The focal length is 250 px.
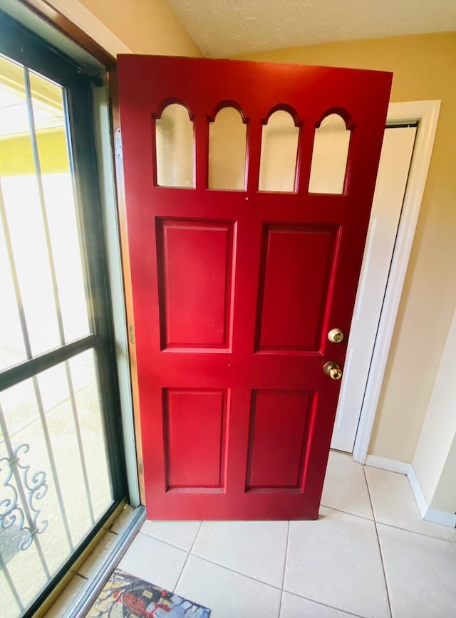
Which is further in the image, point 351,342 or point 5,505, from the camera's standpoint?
point 351,342

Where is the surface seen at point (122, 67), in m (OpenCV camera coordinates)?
(-0.34, -0.77, 0.81)

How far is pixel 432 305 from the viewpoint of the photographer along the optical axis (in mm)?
1366

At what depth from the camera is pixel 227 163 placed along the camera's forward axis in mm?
986

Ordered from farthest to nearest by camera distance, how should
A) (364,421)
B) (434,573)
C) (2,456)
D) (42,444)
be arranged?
(364,421), (434,573), (42,444), (2,456)

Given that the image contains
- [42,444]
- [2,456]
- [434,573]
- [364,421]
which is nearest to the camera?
[2,456]

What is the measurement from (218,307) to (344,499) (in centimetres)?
139

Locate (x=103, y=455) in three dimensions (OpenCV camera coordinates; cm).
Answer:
(-60, 71, 122)

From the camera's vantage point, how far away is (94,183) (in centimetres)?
97

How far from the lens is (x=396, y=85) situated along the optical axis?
3.96 feet

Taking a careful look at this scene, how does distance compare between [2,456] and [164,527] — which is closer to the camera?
[2,456]

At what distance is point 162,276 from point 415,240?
130 centimetres

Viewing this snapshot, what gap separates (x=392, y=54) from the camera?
1185 millimetres

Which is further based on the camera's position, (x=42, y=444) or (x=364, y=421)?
(x=364, y=421)

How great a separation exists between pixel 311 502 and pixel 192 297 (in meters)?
1.22

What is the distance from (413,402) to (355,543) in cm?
81

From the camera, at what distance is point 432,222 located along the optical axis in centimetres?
129

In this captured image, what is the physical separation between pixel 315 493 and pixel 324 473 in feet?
0.49

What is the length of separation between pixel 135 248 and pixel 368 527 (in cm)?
178

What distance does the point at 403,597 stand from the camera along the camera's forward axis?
41.3 inches

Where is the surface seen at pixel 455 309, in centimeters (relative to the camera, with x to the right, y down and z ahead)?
(120, 0, 133)

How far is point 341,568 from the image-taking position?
1139 mm

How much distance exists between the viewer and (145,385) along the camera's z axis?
1111 mm
